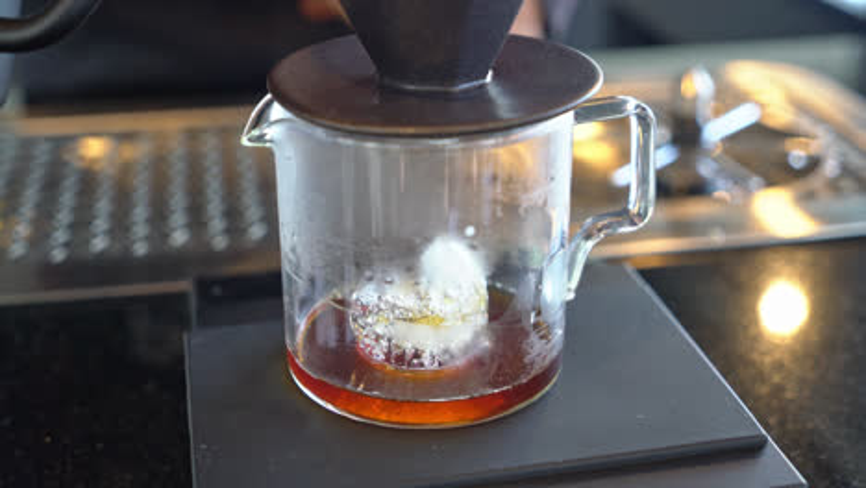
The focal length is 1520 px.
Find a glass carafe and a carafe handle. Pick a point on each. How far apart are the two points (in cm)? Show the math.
Glass carafe: at (433, 259), depth ≈ 49.7 cm
Carafe handle: at (635, 187), depth ≈ 50.5 cm
Difference across the image ≈ 7.1 cm
Depth difference = 50.5 − 49.7 = 0.8 cm
Straight-line distance = √(difference across the image² + depth difference²) = √(7.1² + 0.8²) = 7.1 cm
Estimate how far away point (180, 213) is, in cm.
73.3
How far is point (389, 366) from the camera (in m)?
0.50
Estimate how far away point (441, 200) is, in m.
0.50
